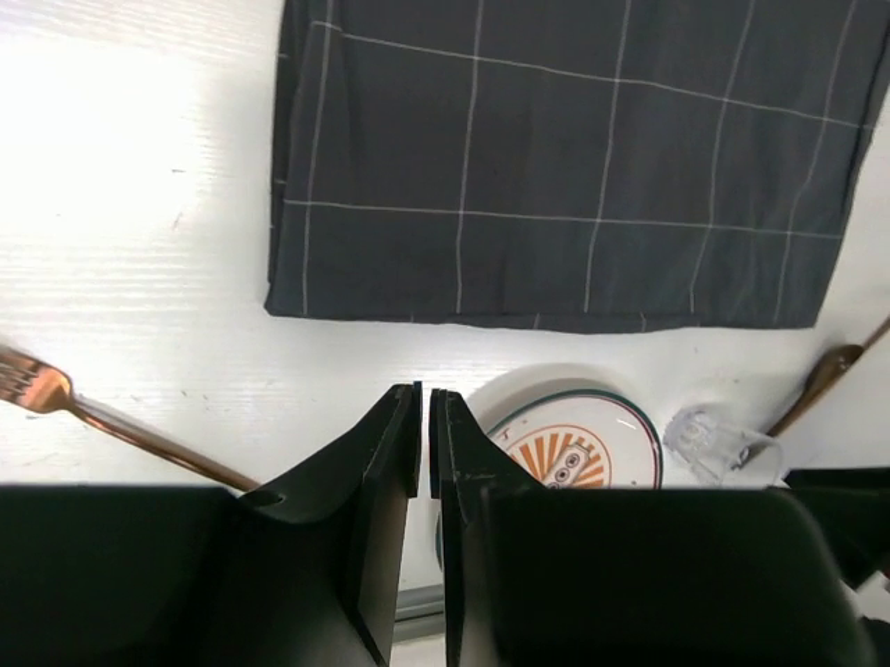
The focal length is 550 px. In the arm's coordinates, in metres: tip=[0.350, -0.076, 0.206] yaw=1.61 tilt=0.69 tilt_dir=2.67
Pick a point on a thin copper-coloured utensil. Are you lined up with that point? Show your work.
Thin copper-coloured utensil: at (38, 388)
Where the gripper would land, going straight down: (318, 283)
Error right in the image ≈ -0.147 m
Error up in the image ≈ -0.048 m
Image right, in the arm's axes = (cos(yaw), sin(yaw)) = (cos(1.61), sin(1.61)) = (-0.039, 0.999)
Image up, in the arm's axes = (-sin(yaw), cos(yaw)) = (-0.999, -0.039)
Move = error right · image right + error up · image up = -0.147 · (-0.039, 0.999) + (-0.048) · (-0.999, -0.039) = (0.054, -0.145) m
Goal = tip + move = (0.350, -0.076) + (0.054, -0.145) = (0.404, -0.221) m
Distance to move = √(0.054² + (-0.145)²) = 0.155 m
Lined up (within 0.02 m)? 0.155 ≥ 0.02, so no
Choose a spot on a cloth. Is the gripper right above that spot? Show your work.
Cloth: at (579, 166)
Where the gripper would land, going straight down: (318, 283)
Error right in the image ≈ 0.171 m
Error up in the image ≈ 0.064 m
Image right, in the arm's axes = (cos(yaw), sin(yaw)) = (cos(1.61), sin(1.61)) = (-0.039, 0.999)
Image up, in the arm's axes = (-sin(yaw), cos(yaw)) = (-0.999, -0.039)
Move = error right · image right + error up · image up = 0.171 · (-0.039, 0.999) + 0.064 · (-0.999, -0.039) = (-0.071, 0.168) m
Goal = tip + move = (0.350, -0.076) + (-0.071, 0.168) = (0.279, 0.092) m
Distance to move = √((-0.071)² + 0.168²) = 0.182 m
Lined up (within 0.02 m)? 0.182 ≥ 0.02, so no
